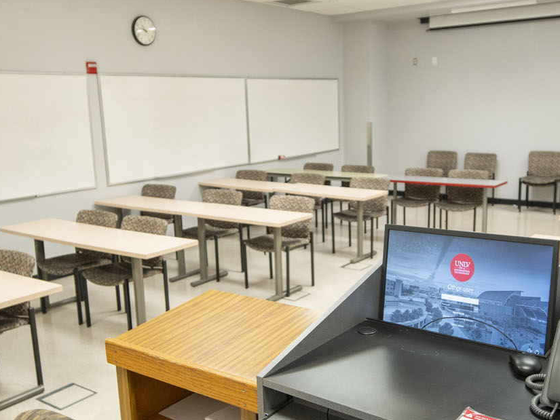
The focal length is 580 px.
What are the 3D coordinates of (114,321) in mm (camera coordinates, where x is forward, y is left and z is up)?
(4544, 1296, -877)

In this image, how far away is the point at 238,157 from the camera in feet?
25.5

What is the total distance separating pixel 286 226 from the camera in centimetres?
481

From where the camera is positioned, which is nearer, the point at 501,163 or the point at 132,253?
the point at 132,253

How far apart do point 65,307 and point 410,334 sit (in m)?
3.92

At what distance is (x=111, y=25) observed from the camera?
608 cm

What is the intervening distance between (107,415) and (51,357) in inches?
38.7

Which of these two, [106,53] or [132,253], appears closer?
[132,253]

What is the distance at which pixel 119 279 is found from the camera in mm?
4168

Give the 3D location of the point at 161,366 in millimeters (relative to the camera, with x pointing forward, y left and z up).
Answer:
(1754, 357, -475)

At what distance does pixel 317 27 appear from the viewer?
359 inches

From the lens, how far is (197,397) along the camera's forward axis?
2104 mm

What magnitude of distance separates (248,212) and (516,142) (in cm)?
564

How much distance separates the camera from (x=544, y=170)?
28.1 ft

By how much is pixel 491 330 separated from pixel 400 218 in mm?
6871

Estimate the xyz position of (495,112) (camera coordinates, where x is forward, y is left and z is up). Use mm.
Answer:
(9116, -3379, 1525)

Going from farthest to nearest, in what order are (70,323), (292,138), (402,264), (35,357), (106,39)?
(292,138)
(106,39)
(70,323)
(35,357)
(402,264)

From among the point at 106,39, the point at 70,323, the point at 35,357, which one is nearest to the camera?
the point at 35,357

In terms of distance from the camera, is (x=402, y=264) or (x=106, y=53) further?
(x=106, y=53)

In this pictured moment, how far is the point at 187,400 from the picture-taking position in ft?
6.88

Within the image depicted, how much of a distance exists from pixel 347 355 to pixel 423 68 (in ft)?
29.1

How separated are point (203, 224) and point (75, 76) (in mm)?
1990

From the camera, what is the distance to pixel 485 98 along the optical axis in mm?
9185
